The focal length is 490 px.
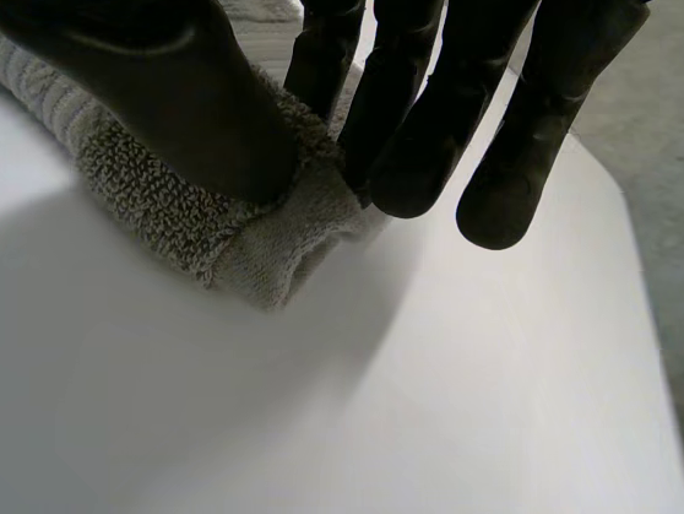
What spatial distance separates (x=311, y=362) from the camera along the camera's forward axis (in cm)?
14.2

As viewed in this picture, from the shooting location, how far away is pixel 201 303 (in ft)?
0.42

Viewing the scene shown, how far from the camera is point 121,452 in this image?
0.330 feet

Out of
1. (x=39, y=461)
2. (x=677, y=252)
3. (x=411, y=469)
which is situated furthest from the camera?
(x=677, y=252)

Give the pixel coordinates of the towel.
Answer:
(261, 233)

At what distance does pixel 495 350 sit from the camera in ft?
0.69

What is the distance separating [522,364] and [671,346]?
63.1 cm

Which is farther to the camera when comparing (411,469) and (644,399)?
(644,399)

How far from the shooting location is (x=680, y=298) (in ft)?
2.16

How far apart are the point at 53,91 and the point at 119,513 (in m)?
0.10

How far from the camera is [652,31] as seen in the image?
51.8 centimetres

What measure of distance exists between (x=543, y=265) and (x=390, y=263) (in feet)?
0.47

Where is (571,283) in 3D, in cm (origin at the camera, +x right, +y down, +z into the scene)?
(14.7, 1.7, 30.9)

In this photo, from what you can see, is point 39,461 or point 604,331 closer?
point 39,461

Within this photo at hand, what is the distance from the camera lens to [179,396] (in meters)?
0.11

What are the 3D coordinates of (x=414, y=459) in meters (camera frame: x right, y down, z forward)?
(0.022, 0.062, 0.149)

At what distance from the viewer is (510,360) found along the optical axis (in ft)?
0.70
